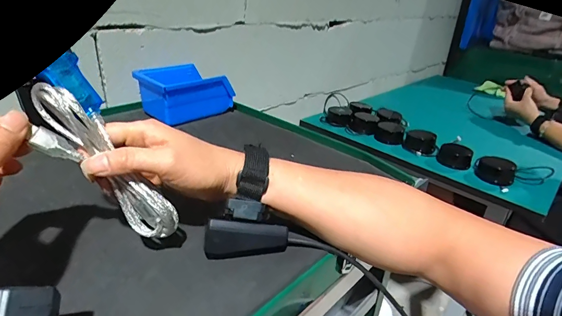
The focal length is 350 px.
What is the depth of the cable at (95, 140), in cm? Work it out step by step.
Edge pixels: (35, 84), (168, 236)
True size ≈ 16.2 cm
Apparent size = sqrt((168 - 35)^2 + (236 - 84)^2) = 202 px
Distance = focal length * true size / apparent size = 350 * 16.2 / 202 = 28.1 cm
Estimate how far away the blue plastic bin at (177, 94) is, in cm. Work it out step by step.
Edge pixels: (141, 100), (233, 89)
True size ≈ 16.2 cm
Apparent size = sqrt((233 - 141)^2 + (100 - 89)^2) = 93 px
Distance = focal length * true size / apparent size = 350 * 16.2 / 93 = 61.0 cm
